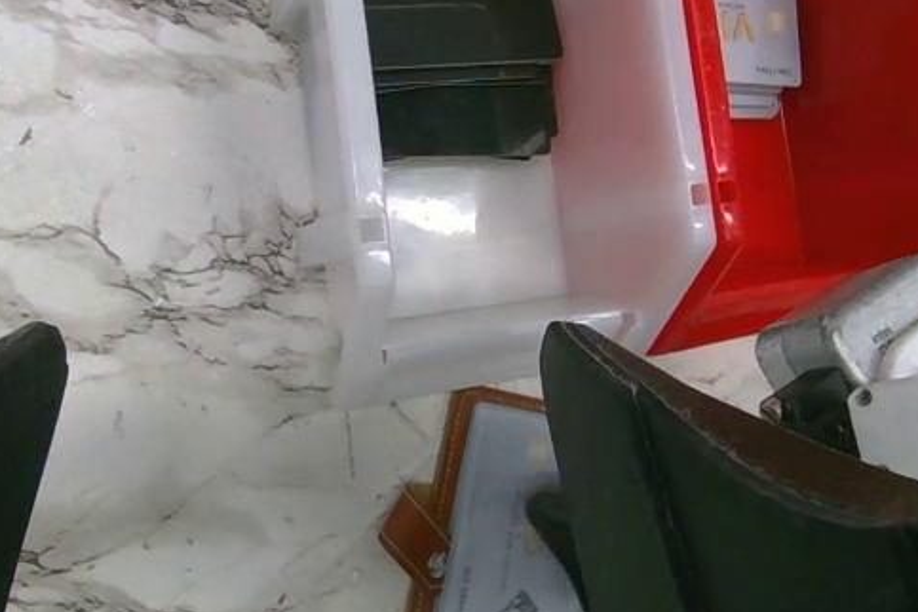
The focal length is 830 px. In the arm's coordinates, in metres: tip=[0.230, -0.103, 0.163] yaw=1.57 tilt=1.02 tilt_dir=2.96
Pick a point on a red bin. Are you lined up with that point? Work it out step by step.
Red bin: at (844, 181)
Going straight down, the gripper lands at: (205, 340)
Gap right in the image ~ 0.261 m
Gap up in the image ~ 0.064 m
Image right, in the arm's axes = (cos(yaw), sin(yaw)) = (cos(1.57), sin(1.57)) = (0.001, 1.000)
Image up, in the arm's axes = (-sin(yaw), cos(yaw)) = (-1.000, 0.001)
Move = gap right * image right + gap up * image up = 0.261 * (0.001, 1.000) + 0.064 * (-1.000, 0.001) = (-0.064, 0.261) m
Goal = tip + move = (0.230, -0.103) + (-0.064, 0.261) = (0.166, 0.158) m
Length of the move = sqrt((-0.064)**2 + 0.261**2) = 0.269 m
Lined up (within 0.02 m)? 0.269 >= 0.02, so no
